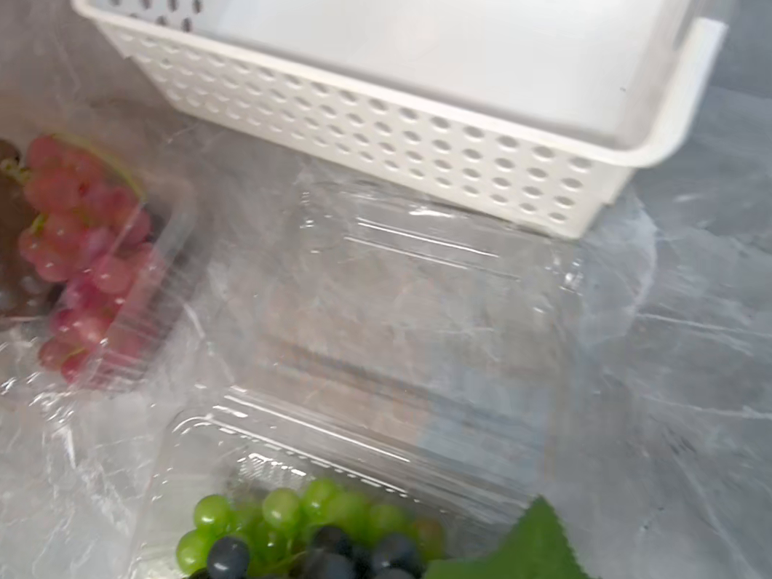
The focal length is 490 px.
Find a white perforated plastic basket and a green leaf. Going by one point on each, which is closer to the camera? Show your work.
White perforated plastic basket: pixel (488, 63), depth ≈ 29.5 cm
Green leaf: pixel (532, 575), depth ≈ 15.3 cm
Comparison: 15.3 < 29.5
Closer to the camera: green leaf
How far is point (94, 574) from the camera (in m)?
0.275
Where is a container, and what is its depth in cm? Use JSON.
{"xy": [46, 336], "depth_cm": 26.9}
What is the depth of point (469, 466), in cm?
24.9
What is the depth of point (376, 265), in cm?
28.3
